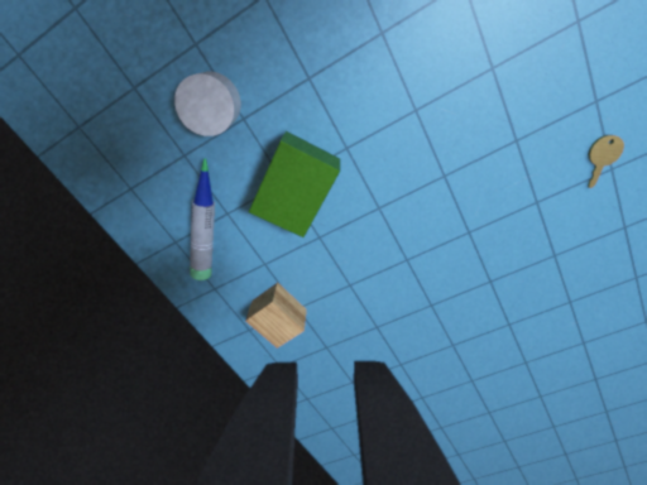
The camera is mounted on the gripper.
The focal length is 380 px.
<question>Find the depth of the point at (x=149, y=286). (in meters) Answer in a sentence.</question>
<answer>Looking through the camera, the point at (x=149, y=286) is about 0.835 meters away.</answer>
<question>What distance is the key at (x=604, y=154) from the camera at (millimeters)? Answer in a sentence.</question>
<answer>From where the picture was taken, the key at (x=604, y=154) is about 291 millimeters away.</answer>
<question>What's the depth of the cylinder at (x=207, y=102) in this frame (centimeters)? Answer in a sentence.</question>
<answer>The z-distance from the camera to the cylinder at (x=207, y=102) is 26.4 centimeters.</answer>
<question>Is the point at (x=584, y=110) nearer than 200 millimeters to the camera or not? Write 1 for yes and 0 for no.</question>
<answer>0</answer>
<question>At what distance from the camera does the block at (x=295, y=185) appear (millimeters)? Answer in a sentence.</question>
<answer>The block at (x=295, y=185) lies at roughly 277 millimeters from the camera.</answer>
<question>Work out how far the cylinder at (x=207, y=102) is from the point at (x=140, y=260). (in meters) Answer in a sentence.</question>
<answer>The Euclidean distance from the cylinder at (x=207, y=102) to the point at (x=140, y=260) measures 0.170 meters.</answer>
